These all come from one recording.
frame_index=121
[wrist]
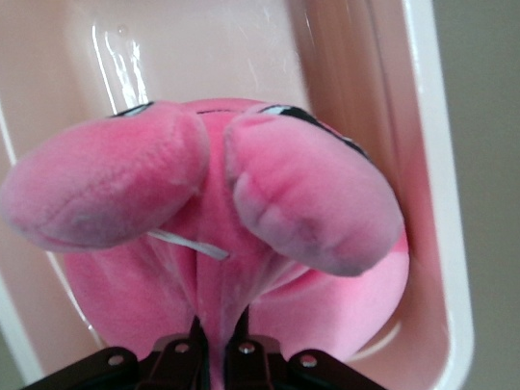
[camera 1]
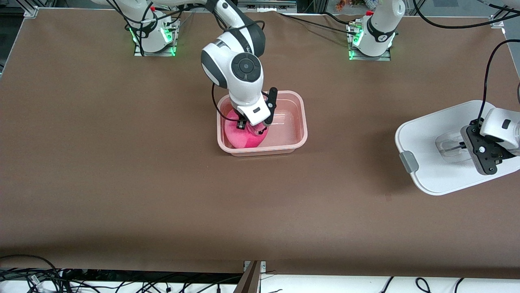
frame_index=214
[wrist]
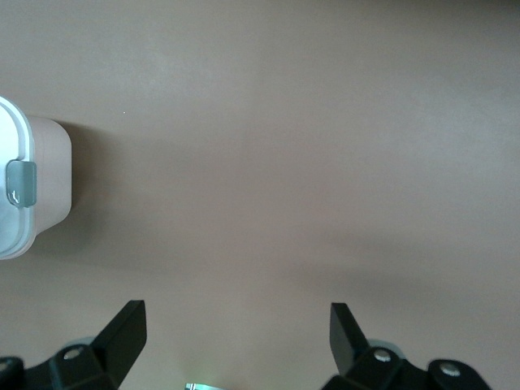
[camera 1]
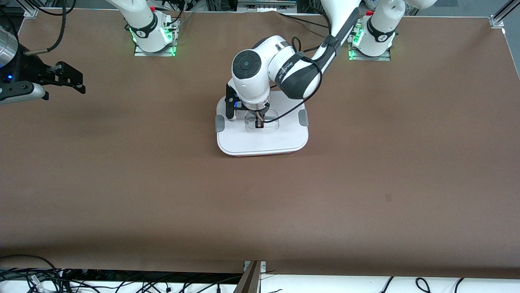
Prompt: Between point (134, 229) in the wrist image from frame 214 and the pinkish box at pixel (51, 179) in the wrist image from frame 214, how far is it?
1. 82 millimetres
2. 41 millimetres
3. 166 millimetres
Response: 3.

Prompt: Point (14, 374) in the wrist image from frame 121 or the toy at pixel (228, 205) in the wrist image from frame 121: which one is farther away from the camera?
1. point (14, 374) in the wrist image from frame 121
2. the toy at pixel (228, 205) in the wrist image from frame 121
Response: 1.

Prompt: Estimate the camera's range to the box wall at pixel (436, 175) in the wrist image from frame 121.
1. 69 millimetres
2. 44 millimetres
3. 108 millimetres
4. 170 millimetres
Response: 4.

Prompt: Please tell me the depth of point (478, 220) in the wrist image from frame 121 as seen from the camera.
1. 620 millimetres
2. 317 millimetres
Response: 2.

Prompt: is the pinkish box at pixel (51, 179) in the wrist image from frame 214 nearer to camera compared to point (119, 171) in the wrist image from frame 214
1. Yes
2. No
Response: 1.

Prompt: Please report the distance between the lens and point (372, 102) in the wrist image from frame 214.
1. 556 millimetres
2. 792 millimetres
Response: 1.

